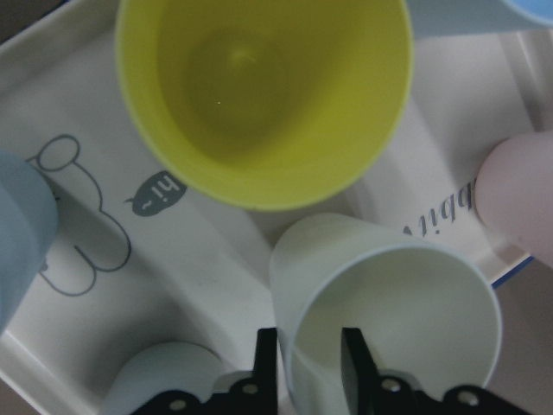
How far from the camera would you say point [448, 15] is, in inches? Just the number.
5.4
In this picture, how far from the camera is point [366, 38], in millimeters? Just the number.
122
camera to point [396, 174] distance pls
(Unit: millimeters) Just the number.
208
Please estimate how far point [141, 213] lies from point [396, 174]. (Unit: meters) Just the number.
0.128
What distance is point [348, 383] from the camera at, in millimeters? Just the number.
144
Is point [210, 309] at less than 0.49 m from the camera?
yes
